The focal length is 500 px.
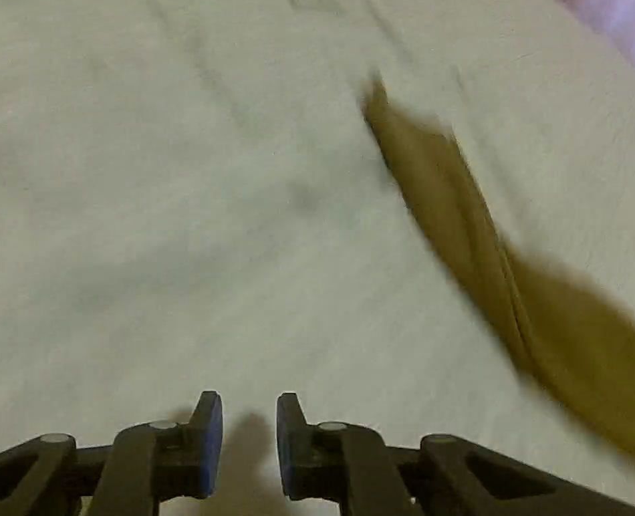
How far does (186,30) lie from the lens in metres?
0.27

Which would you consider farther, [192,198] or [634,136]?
[634,136]

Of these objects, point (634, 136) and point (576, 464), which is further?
point (634, 136)

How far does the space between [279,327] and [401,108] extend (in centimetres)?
18.6

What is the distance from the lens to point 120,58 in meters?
0.22

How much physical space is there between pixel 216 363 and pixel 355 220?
0.321ft

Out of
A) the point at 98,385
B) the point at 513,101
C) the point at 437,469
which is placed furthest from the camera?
the point at 513,101

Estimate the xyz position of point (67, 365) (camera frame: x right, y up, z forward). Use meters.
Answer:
(-0.078, -0.033, 0.140)

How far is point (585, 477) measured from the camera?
8.02 inches

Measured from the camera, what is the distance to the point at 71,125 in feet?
0.61

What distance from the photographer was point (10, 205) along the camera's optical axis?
0.515 feet

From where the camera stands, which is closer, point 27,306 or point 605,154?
point 27,306

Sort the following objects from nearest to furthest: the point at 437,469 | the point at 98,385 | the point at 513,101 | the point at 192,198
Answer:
the point at 437,469 → the point at 98,385 → the point at 192,198 → the point at 513,101

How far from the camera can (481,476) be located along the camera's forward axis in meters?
0.08

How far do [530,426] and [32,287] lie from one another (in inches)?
8.43

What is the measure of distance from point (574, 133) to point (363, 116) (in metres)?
0.25

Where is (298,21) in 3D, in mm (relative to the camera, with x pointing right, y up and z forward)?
(-10, 170, 331)

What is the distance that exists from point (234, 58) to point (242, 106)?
4.6 cm

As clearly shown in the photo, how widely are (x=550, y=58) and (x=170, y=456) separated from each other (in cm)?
60.0

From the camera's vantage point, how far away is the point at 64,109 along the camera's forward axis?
7.45 inches

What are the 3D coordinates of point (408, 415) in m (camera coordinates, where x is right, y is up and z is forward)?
(0.035, -0.059, 0.180)

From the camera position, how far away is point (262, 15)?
315 mm

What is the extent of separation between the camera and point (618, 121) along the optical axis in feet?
1.65
